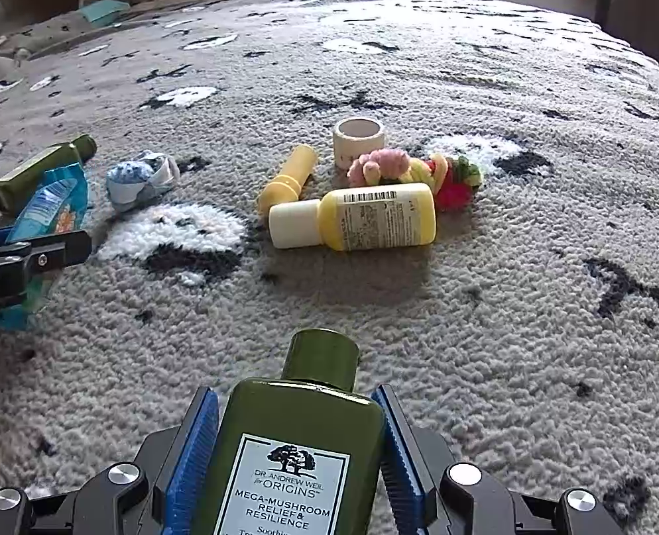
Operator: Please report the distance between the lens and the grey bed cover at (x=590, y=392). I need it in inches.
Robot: 5.4 in from the camera.
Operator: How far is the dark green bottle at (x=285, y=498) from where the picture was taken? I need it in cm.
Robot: I'd say 8.1 cm.
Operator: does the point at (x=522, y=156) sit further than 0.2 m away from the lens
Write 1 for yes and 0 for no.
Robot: 1
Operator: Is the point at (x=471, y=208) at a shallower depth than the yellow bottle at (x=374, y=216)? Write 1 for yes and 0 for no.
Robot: 0
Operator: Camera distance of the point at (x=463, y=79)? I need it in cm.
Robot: It's roughly 38.4 cm from the lens.
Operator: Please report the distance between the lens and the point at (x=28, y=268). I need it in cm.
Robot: Roughly 13.9 cm.
